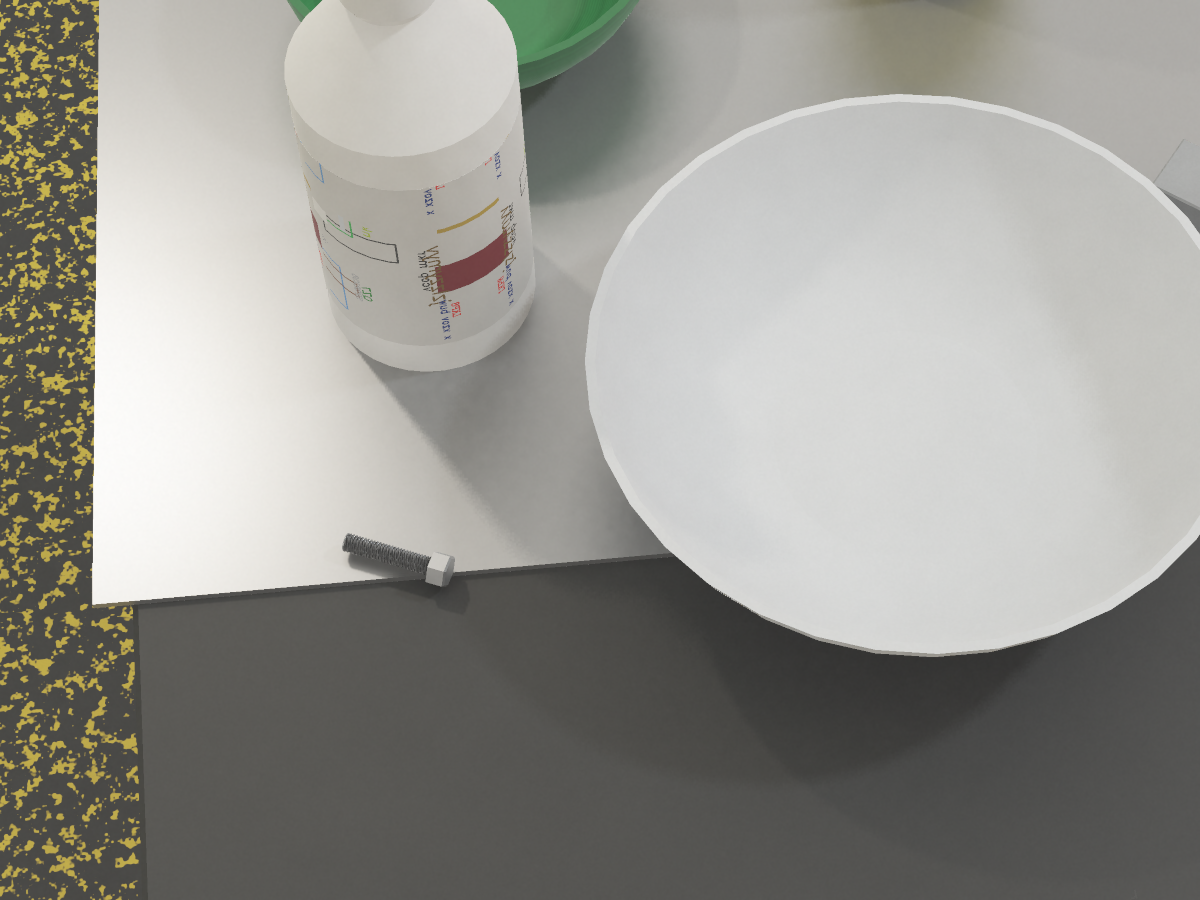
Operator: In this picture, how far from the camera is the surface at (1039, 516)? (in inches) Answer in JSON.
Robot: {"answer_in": 32}
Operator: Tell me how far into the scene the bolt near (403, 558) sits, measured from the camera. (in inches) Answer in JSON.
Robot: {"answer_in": 32}
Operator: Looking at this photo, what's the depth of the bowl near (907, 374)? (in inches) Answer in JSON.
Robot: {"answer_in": 33}
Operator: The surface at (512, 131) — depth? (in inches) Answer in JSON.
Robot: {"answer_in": 31}
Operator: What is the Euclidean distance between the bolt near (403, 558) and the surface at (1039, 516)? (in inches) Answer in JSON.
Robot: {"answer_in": 8}
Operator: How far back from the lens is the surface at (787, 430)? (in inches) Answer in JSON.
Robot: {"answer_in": 33}
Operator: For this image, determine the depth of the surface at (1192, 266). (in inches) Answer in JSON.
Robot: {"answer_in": 32}
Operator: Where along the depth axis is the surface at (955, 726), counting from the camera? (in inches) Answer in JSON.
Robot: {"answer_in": 31}
